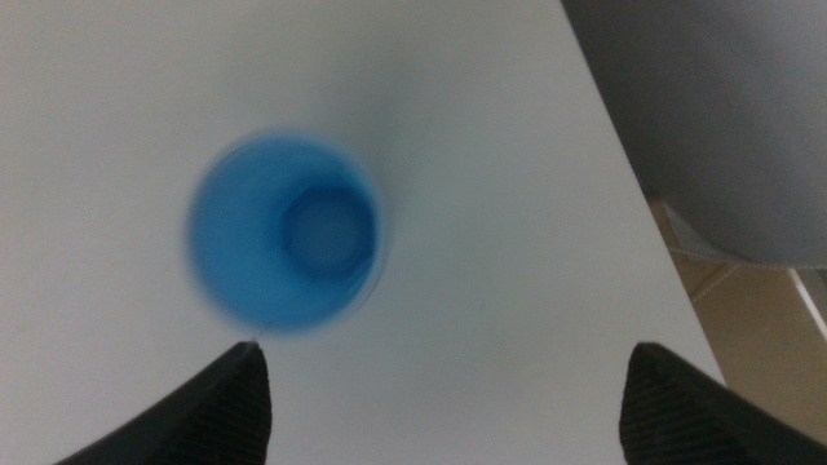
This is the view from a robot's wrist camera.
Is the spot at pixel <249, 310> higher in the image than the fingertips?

Yes.

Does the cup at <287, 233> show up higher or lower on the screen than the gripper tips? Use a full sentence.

The cup at <287, 233> is higher in the frame.

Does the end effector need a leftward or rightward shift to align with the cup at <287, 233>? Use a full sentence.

Relative to the end effector, the cup at <287, 233> falls on the left.

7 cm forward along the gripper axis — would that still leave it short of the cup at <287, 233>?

Yes

